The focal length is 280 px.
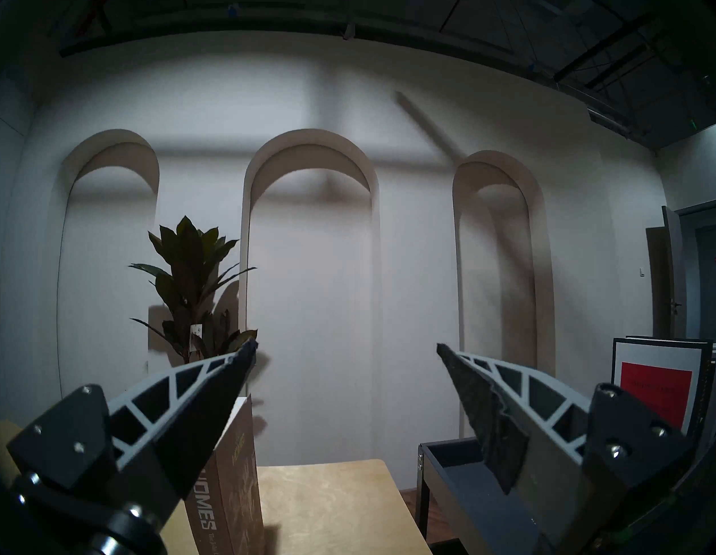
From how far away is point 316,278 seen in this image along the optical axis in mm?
1731

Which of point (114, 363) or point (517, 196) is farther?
point (517, 196)

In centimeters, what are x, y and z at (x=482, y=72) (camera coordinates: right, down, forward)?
(98.4, -160.4, 192.6)

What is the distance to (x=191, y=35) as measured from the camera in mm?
1509

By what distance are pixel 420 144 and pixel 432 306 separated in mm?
1049

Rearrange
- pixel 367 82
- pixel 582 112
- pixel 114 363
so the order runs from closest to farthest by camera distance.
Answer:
1. pixel 114 363
2. pixel 367 82
3. pixel 582 112

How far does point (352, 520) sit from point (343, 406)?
130.3 cm

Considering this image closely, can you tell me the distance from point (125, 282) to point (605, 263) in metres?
3.478

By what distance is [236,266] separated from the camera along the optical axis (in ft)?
4.808

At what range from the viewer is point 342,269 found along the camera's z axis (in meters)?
1.764

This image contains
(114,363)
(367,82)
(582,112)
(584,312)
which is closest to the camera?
(114,363)

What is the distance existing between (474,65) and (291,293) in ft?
7.288

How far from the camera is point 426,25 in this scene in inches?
116.49

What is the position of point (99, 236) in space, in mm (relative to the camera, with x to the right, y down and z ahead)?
(-1624, -256, 1477)

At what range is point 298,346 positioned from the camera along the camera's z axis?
1677 mm

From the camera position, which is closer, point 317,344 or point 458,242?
point 317,344

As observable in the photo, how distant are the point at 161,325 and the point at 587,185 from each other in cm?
319.7

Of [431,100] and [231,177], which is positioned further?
[431,100]

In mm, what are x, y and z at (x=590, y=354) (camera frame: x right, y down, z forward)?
(1789, 588, 1876)

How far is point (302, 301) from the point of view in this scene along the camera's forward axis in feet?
5.593

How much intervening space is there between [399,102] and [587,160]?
1749 mm

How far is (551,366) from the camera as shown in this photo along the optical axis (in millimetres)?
1833

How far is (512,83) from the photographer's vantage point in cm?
198.0
